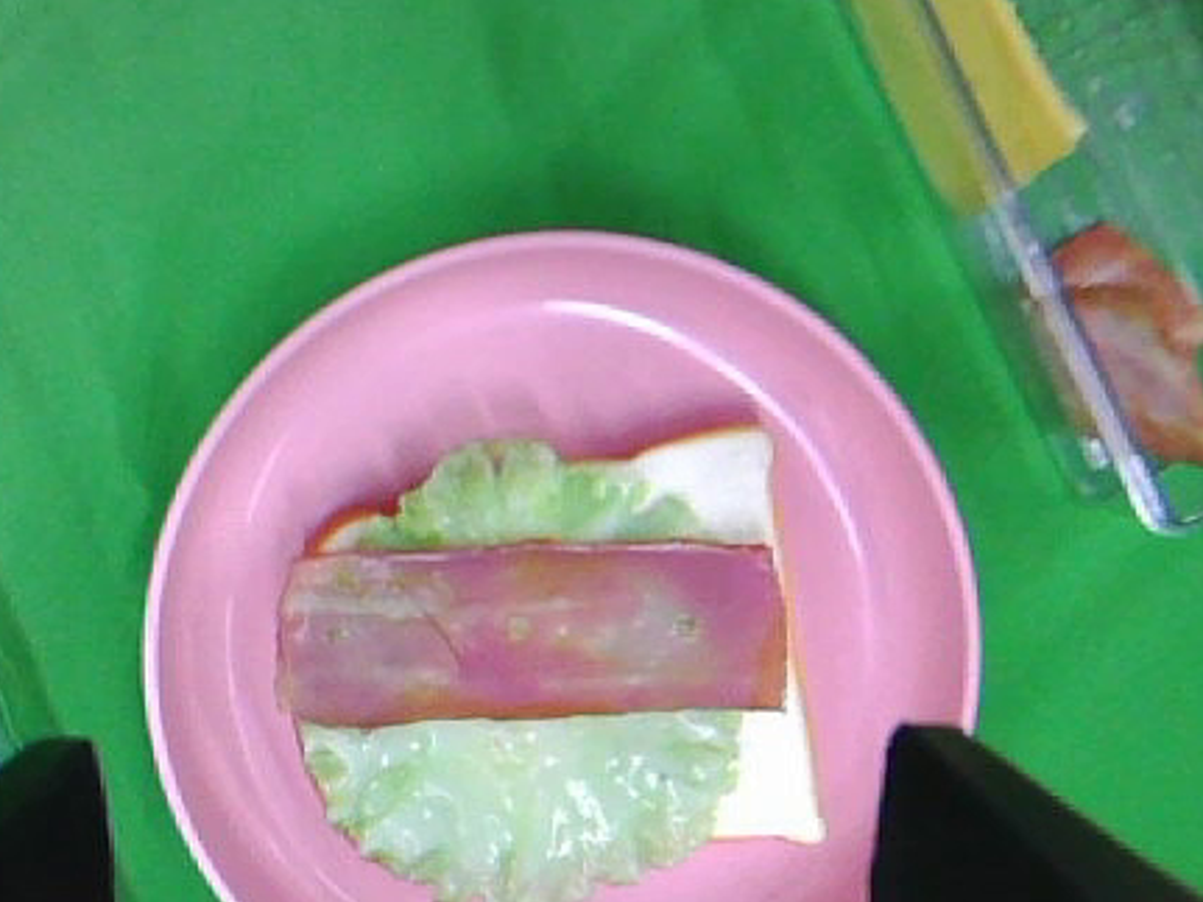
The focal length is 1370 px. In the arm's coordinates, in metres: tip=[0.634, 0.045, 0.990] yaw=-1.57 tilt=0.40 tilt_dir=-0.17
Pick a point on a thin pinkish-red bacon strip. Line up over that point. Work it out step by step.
Thin pinkish-red bacon strip: pixel (540, 626)
Going straight down, the gripper lands at: (404, 616)
Offset right in the image ≈ 0.034 m
Offset up in the image ≈ -0.002 m
Image right, in the arm's axes = (cos(yaw), sin(yaw)) = (cos(-1.57), sin(-1.57)) = (0.001, -1.000)
Image up, in the arm's axes = (-sin(yaw), cos(yaw)) = (1.000, 0.001)
Move = offset right × image right + offset up × image up = 0.034 × (0.001, -1.000) + (-0.002) × (1.000, 0.001) = (-0.002, -0.034) m
Target = tip + move = (0.634, 0.045) + (-0.002, -0.034) = (0.632, 0.011) m
Distance to move = √((-0.002)² + (-0.034)²) = 0.034 m
Lined up already (within 0.02 m)? 0.034 ≥ 0.02, so no
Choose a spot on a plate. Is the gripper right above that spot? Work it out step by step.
Plate: pixel (579, 339)
Going straight down, the gripper lands at: (404, 616)
Offset right in the image ≈ 0.045 m
Offset up in the image ≈ 0.073 m
Image right, in the arm's axes = (cos(yaw), sin(yaw)) = (cos(-1.57), sin(-1.57)) = (0.001, -1.000)
Image up, in the arm's axes = (-sin(yaw), cos(yaw)) = (1.000, 0.001)
Move = offset right × image right + offset up × image up = 0.045 × (0.001, -1.000) + 0.073 × (1.000, 0.001) = (0.073, -0.045) m
Target = tip + move = (0.634, 0.045) + (0.073, -0.045) = (0.707, 0.000) m
Distance to move = √(0.073² + (-0.045)²) = 0.086 m
Lined up (within 0.02 m)? 0.086 ≥ 0.02, so no
